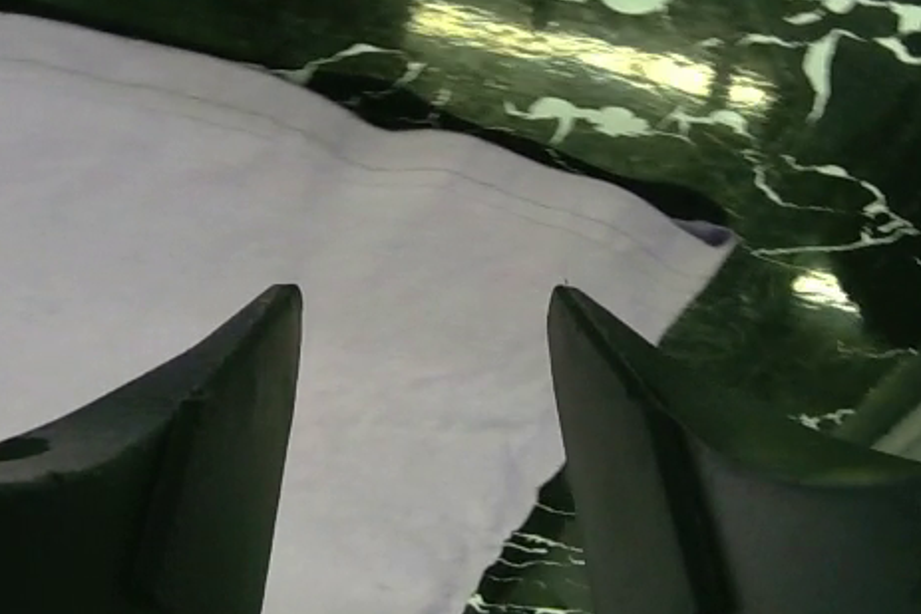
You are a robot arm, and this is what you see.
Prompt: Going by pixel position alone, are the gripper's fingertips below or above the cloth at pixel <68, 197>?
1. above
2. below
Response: 2. below

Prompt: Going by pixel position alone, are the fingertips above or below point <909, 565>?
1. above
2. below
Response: 1. above

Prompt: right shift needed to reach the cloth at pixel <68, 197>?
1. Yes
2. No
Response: 2. No

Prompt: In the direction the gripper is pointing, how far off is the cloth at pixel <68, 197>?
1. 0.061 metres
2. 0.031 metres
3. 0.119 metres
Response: 1. 0.061 metres

